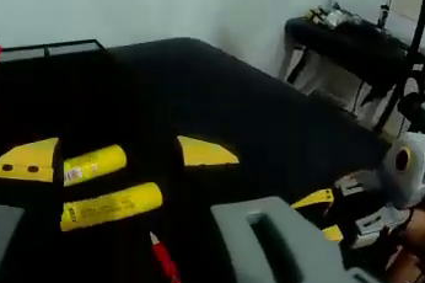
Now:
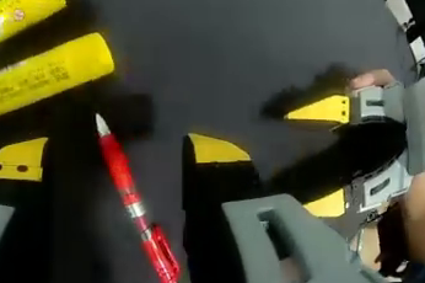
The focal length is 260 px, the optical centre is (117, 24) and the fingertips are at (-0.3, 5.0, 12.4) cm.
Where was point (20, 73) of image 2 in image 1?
[99, 202]
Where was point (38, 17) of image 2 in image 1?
[109, 170]
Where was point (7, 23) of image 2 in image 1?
[87, 171]
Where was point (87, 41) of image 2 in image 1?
[146, 186]
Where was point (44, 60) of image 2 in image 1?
[116, 196]
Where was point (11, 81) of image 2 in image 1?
[92, 206]
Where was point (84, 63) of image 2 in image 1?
[143, 199]
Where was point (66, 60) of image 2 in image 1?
[132, 197]
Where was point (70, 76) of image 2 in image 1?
[134, 207]
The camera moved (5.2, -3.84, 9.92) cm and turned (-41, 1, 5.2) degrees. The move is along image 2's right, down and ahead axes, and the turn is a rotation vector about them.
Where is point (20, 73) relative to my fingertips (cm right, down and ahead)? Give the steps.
Match in image 1: (99, 202)
Lens distortion: too large to triangulate
Depth ≈ 16.0 cm
Right of the camera ≈ -6.4 cm
Down from the camera ≈ 3.2 cm
From the fingertips = (right, down, depth) - fingertips = (-6.4, 3.2, 16.0) - (-0.3, 5.0, 12.4) = (-6.1, -1.8, 3.6) cm
Between the fingers? no
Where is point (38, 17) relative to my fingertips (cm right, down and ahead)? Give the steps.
Match in image 1: (109, 170)
Lens distortion: significant, but it mostly cancels in the depth
With the camera's turn undone = (109, 170) rotated by (41, -1, -5.2) degrees = (109, -29)
Disparity in x = 109 - 38 = 71 px
Pixels from centre = 109 - 117 = -8 px
Depth = (focal length * move right - pixels from centre * move ahead) / disparity = (260 * 5.2 - (-8) * 9.92) / 71 = (1352 - (-79.36)) / 71 = 1431.36 / 71 = 20.2 cm
Right of the camera ≈ -6.3 cm
Down from the camera ≈ -0.5 cm
From the fingertips = (right, down, depth) - fingertips = (-6.3, -0.5, 20.2) - (-0.3, 5.0, 12.4) = (-6.0, -5.5, 7.8) cm
Between the fingers? no
